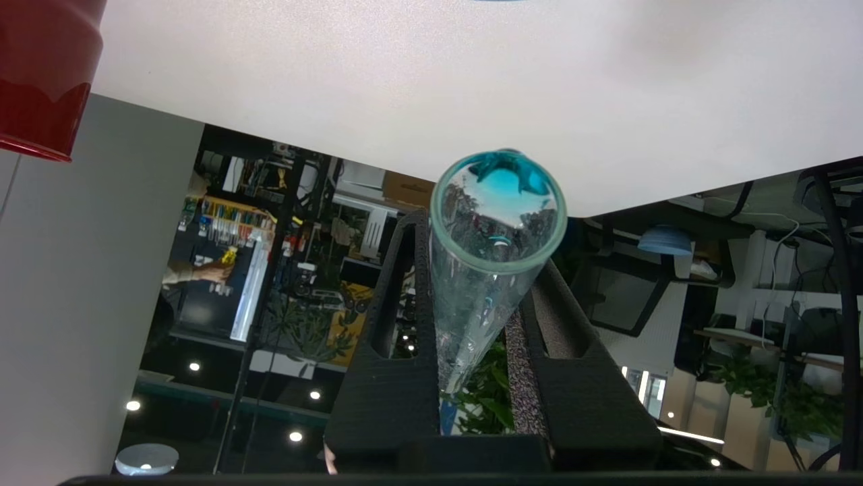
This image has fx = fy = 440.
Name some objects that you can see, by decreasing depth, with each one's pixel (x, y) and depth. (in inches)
cardboard box: [412, 191]; 99.3 in
black office chair: [649, 277]; 81.2 in
blue lamp shade: [663, 239]; 73.0 in
red cup: [50, 50]; 7.4 in

